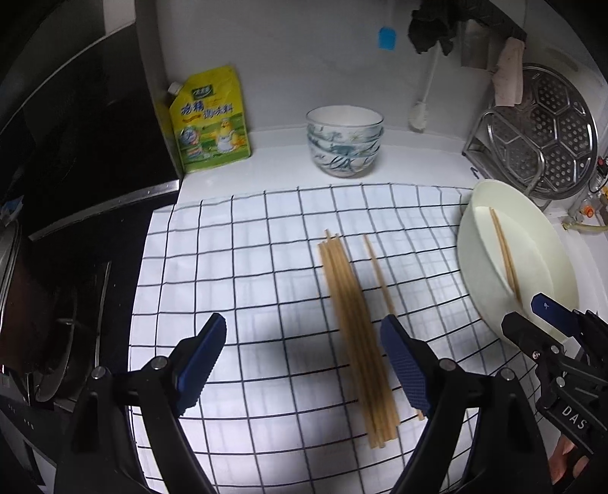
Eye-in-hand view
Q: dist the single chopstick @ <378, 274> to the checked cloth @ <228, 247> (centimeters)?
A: 18.5 centimeters
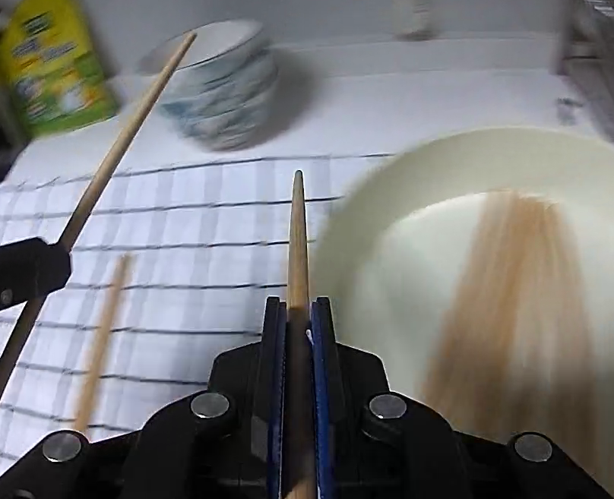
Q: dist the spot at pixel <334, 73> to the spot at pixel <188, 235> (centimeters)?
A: 25.1 centimeters
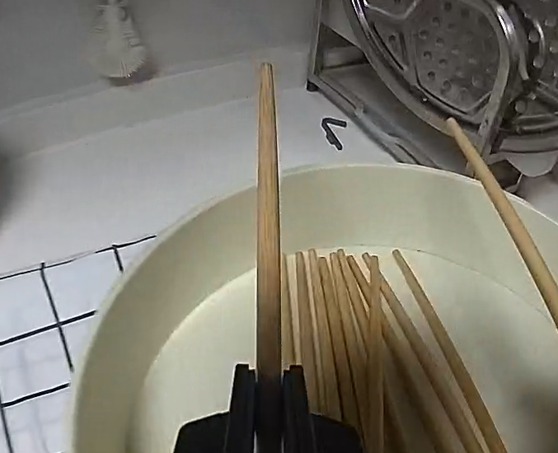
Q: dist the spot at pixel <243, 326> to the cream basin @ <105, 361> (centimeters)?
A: 8.6 centimeters
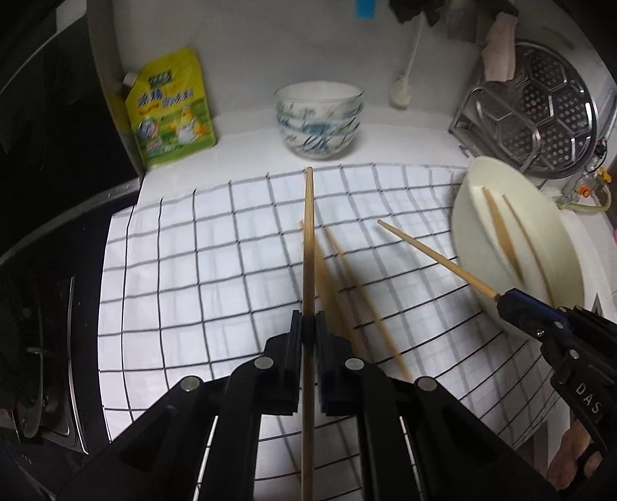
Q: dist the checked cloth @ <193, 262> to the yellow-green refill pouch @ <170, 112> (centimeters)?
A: 23.9 centimeters
